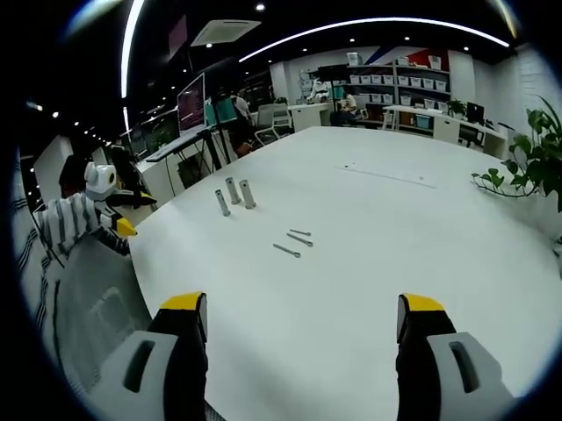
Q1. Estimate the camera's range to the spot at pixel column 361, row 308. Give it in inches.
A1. About 7.5 inches.

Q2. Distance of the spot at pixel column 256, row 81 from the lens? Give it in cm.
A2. About 487.5 centimeters from the camera.

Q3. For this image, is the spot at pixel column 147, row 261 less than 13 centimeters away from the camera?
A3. no

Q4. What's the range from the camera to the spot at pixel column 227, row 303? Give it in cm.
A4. Its depth is about 22.7 centimeters.

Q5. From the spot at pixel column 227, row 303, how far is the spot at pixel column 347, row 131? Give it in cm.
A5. I'd say 98.8 centimeters.

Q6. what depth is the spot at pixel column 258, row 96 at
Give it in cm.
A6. It's roughly 505.6 centimeters from the lens.

